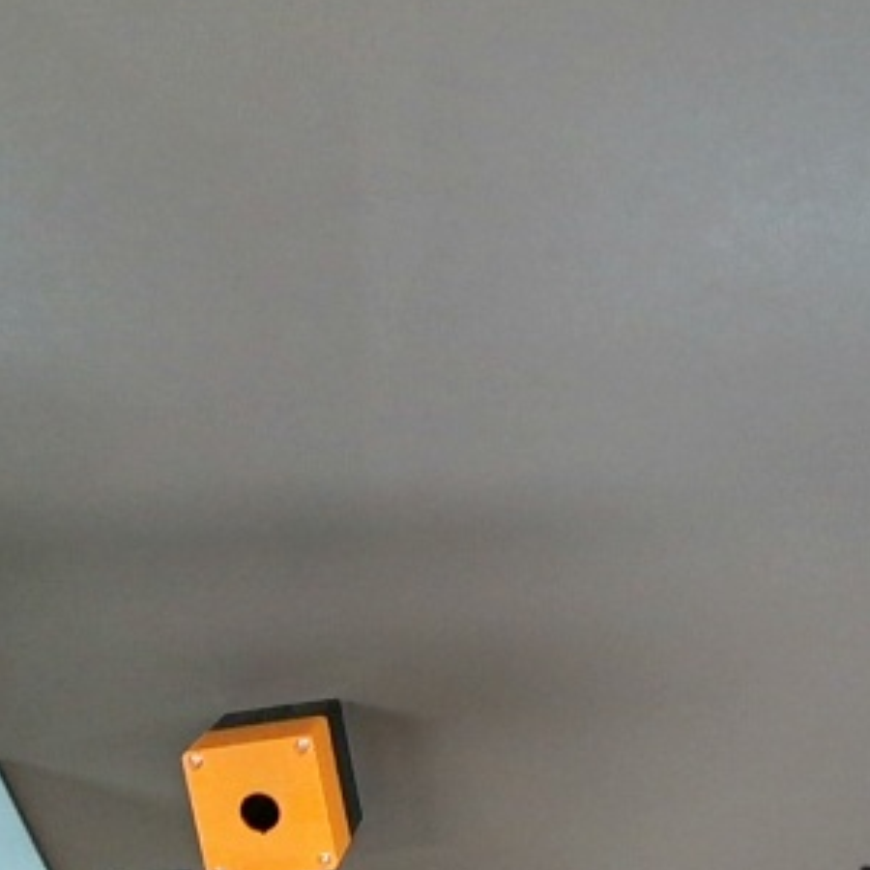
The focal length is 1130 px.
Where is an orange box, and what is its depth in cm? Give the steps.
Position in the image: (271, 790)
Edges: (192, 808), (356, 780)
Size in pixels = sqrt((356 - 192)^2 + (808 - 780)^2) = 166 px
True size ≈ 8.8 cm
Distance = focal length * true size / size in pixels = 1130 * 8.8 / 166 = 59.9 cm
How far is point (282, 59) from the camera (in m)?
0.606
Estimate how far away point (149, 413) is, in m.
0.632
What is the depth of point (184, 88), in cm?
60.9
